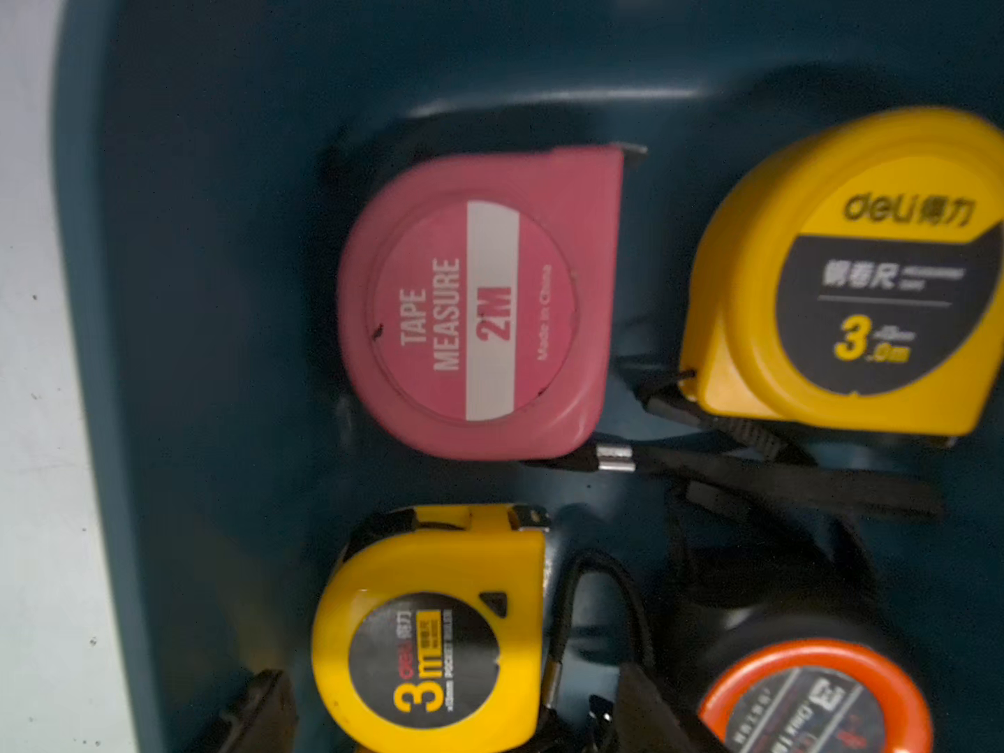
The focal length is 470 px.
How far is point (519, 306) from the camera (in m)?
0.09
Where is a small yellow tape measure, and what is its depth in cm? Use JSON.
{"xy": [436, 653], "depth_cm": 10.1}
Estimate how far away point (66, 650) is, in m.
0.14
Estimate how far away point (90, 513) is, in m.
0.13
